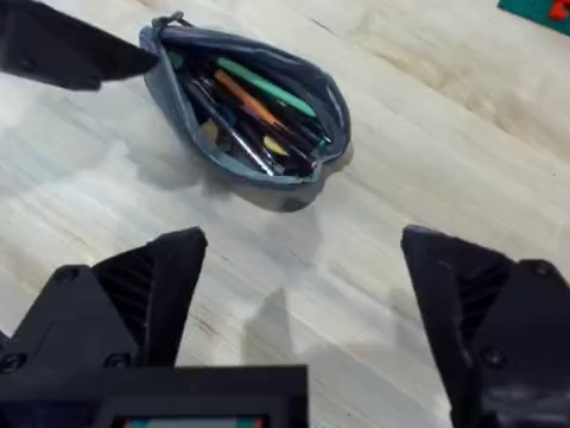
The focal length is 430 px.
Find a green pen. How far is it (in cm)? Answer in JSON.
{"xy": [228, 64], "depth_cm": 41.8}
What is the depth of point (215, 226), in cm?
44.1
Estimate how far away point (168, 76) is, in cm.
38.9
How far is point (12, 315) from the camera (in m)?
0.42
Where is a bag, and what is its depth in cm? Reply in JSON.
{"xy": [170, 33], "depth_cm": 38.2}
